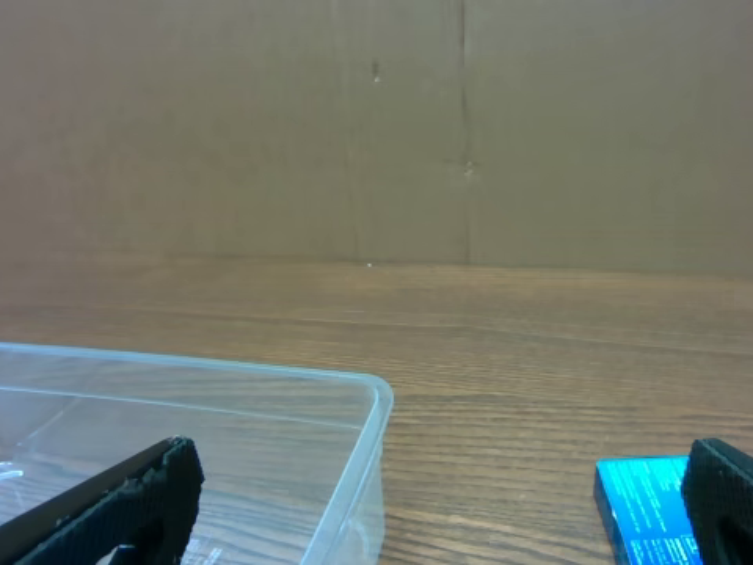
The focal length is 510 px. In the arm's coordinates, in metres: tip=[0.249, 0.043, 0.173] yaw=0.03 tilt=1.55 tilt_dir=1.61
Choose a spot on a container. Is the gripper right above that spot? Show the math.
Container: at (54, 410)
Where the gripper would land: below the picture
Error right in the picture ≈ -0.257 m
Error up in the picture ≈ 0.185 m
Picture right, in the arm's axes = (cos(yaw), sin(yaw)) = (cos(0.03), sin(0.03)) = (1.000, 0.030)
Picture up, in the arm's axes = (-sin(yaw), cos(yaw)) = (-0.030, 1.000)
Move = error right × picture right + error up × picture up = -0.257 × (1.000, 0.030) + 0.185 × (-0.030, 1.000) = (-0.263, 0.177) m
New position = tip + move = (0.249, 0.043) + (-0.263, 0.177) = (-0.014, 0.220) m
Distance to move = √((-0.263)² + 0.177²) = 0.317 m
Lined up (within 0.02 m)? 0.317 ≥ 0.02, so no
